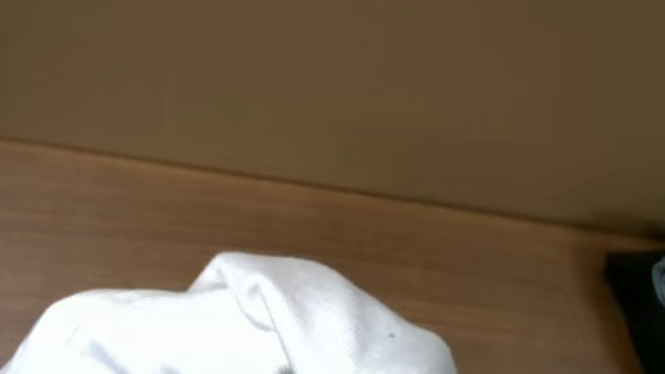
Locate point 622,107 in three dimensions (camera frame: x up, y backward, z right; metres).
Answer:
(0.079, -0.531, 0.289)

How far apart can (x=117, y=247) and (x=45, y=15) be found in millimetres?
225

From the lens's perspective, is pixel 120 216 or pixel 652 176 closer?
pixel 120 216

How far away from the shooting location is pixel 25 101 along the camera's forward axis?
0.555 meters

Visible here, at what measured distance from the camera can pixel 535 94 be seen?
0.520m

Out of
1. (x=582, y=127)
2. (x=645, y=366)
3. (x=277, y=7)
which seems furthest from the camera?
(x=645, y=366)

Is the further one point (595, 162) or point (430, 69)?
point (595, 162)

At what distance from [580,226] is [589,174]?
0.392 ft

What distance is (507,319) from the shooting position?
1.991ft

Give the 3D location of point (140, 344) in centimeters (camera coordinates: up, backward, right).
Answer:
(-3.1, -10.6, -3.8)

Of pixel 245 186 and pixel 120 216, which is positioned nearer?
pixel 120 216

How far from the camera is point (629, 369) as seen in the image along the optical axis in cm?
60.0

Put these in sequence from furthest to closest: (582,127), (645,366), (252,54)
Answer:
(645,366)
(582,127)
(252,54)

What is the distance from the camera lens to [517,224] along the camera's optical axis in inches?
27.49

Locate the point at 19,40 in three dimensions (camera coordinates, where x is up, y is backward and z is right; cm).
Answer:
(12.7, -49.2, -27.5)

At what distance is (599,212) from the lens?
0.688m

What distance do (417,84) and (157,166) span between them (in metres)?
0.312

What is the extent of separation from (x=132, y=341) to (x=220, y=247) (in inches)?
19.14

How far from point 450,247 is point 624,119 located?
0.235m

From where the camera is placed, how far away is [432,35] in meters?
0.470

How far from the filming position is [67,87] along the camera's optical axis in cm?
53.8

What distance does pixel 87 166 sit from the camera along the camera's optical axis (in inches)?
24.06

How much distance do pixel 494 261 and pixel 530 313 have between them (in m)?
0.075
